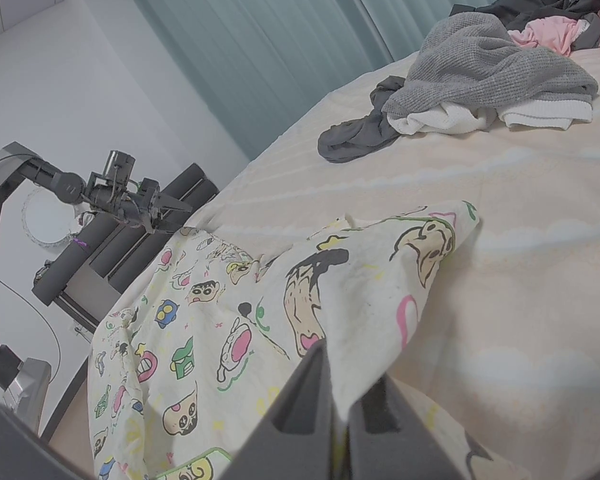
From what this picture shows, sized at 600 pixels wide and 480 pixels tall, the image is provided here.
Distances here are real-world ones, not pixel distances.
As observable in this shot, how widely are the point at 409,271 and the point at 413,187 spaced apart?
5.19 inches

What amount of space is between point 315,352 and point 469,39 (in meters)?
0.299

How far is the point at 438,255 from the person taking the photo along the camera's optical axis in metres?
0.113

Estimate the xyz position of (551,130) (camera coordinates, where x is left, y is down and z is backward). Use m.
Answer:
(-0.209, -0.086, -0.128)

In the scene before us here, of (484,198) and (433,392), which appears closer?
(433,392)

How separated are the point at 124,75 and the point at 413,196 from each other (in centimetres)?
244.4

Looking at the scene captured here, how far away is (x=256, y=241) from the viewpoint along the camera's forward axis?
0.317 m

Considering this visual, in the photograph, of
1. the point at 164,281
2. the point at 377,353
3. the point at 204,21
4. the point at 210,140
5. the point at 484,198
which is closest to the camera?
the point at 377,353

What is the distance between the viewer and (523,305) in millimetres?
85

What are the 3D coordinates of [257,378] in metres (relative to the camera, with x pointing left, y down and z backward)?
(0.030, 0.093, -0.156)

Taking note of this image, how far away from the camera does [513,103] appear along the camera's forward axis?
14.7 centimetres

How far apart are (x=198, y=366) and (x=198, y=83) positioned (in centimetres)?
237.0

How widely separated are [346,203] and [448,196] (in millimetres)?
109

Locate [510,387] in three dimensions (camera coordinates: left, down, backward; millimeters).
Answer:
(-80, 62, -69)

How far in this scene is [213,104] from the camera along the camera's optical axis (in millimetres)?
1997

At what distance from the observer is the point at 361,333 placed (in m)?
0.080

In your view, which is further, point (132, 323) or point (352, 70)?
point (352, 70)

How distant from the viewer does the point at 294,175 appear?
43.5 centimetres

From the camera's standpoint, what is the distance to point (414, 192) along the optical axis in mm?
197

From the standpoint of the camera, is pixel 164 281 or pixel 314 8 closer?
pixel 164 281

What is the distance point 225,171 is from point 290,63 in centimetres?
120.3

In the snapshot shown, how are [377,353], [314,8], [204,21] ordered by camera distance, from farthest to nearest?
1. [204,21]
2. [314,8]
3. [377,353]

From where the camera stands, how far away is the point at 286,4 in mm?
1071
